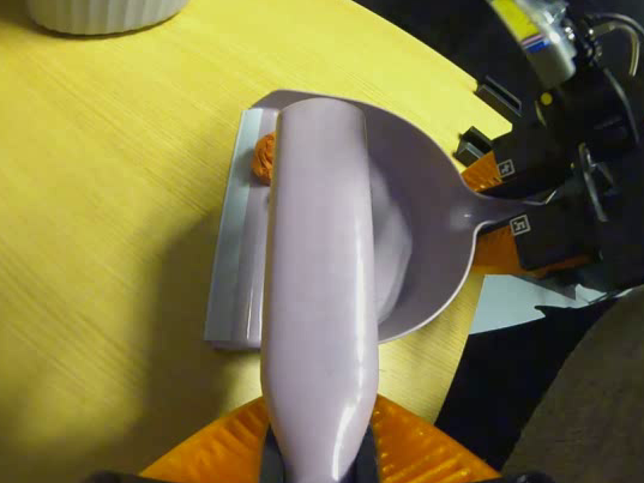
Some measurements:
**Question:** Tell which is farther away: the spot at (58,405) or the pale lilac broom at (322,263). If it isn't there, say "absent".
**Answer:** The spot at (58,405) is further.

